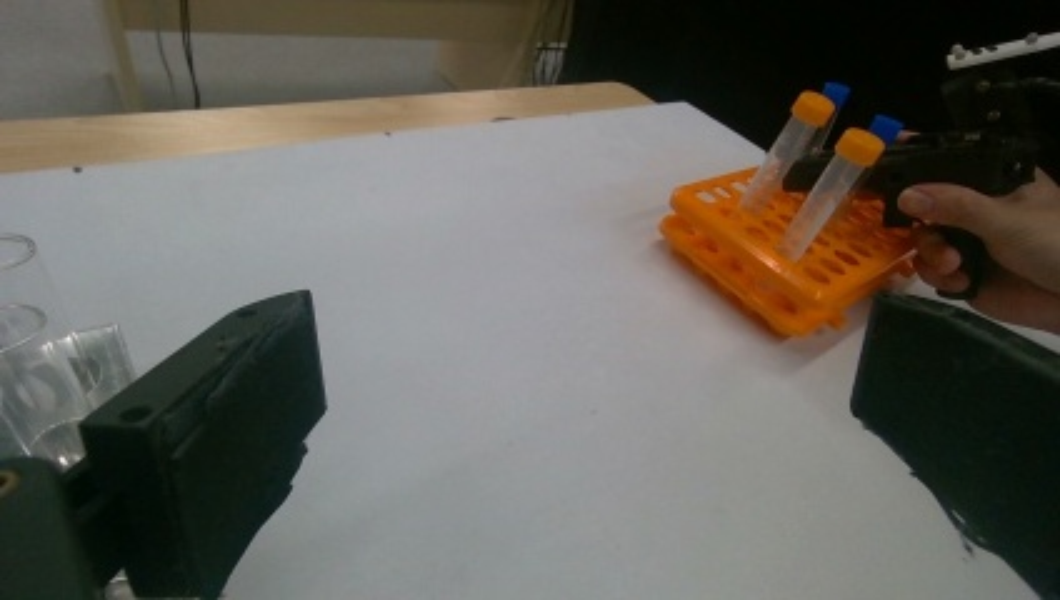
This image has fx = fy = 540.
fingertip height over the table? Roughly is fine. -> The tips are 13 cm up.
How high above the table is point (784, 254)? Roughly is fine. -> Its height is 5 cm.
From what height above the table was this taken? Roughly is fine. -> It's 21 cm up.
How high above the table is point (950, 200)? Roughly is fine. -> It's 10 cm up.
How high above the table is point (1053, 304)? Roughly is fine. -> Its height is 7 cm.
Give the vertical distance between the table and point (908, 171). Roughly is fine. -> It's 10 cm up.
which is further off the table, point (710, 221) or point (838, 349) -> It's point (710, 221).
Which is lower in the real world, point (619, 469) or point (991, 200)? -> Point (619, 469) is lower.
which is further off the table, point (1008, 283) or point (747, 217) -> Point (1008, 283) is higher.
